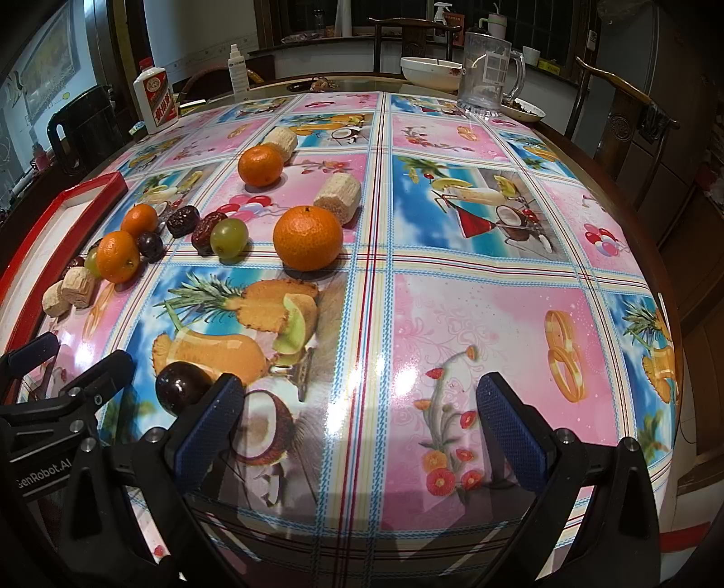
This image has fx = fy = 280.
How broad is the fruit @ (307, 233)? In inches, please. Looks like 1.4 inches.
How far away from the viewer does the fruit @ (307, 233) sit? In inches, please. Somewhere near 5.2 inches.
